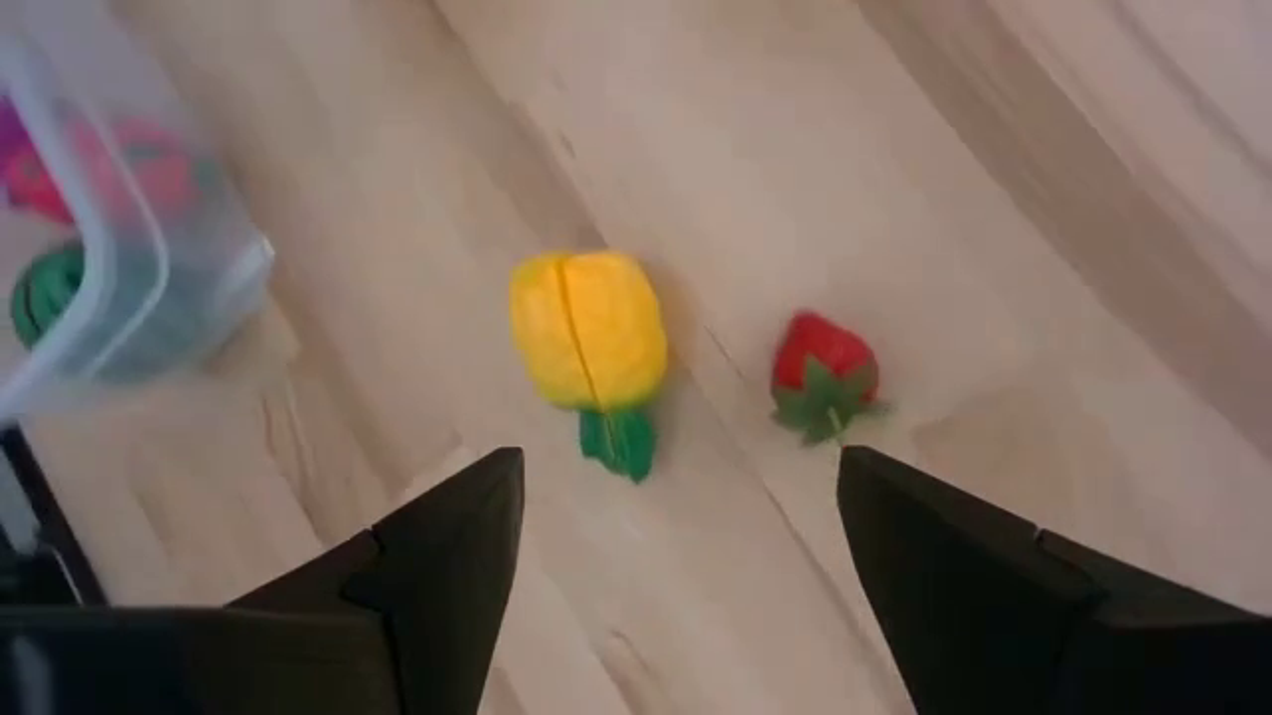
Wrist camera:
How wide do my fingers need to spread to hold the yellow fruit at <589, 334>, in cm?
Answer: 4.4cm
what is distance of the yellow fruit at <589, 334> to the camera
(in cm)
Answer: 19.3cm
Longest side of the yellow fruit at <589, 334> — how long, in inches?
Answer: 2.7in
